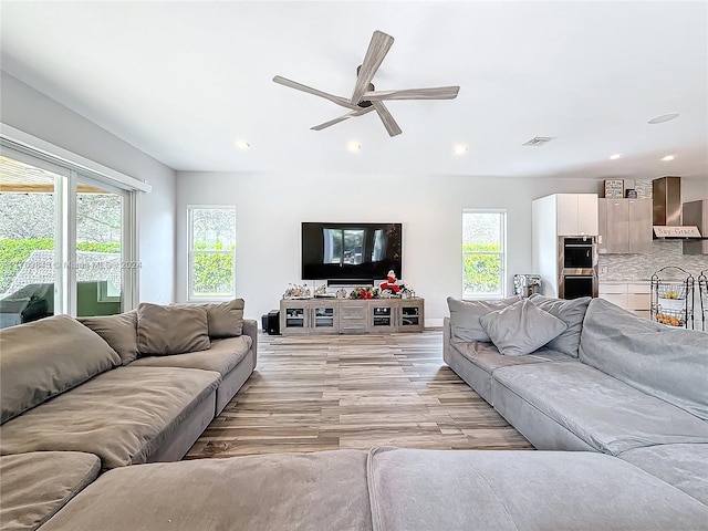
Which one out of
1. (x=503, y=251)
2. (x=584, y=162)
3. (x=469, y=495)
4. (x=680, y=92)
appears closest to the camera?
(x=469, y=495)

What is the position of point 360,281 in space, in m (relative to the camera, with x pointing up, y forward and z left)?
(-0.28, 5.67, -0.11)

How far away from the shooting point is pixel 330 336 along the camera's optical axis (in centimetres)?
500

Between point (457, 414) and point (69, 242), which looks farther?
point (69, 242)

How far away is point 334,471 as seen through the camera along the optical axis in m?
1.11

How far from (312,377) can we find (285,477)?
215 cm

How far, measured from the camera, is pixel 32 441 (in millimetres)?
1272

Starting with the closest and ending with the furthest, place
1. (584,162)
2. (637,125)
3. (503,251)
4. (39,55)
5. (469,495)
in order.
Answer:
(469,495) < (39,55) < (637,125) < (584,162) < (503,251)

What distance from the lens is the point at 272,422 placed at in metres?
2.29

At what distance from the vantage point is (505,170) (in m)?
5.41

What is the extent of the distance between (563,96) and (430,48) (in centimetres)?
151

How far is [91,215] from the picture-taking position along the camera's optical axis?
12.1 feet

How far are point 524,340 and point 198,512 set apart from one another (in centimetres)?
249

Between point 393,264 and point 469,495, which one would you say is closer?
point 469,495

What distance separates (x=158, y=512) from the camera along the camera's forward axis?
90 cm

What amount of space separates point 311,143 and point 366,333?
2.98 m

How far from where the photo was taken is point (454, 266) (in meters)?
5.86

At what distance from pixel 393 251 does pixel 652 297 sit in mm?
4483

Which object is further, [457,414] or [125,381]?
[457,414]

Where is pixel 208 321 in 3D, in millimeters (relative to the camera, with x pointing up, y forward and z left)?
(-508, 2947, 1324)

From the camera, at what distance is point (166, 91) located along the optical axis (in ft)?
9.14

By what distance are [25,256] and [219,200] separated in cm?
296

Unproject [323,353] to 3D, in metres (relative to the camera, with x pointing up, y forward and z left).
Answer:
(-1.10, 4.05, 0.38)
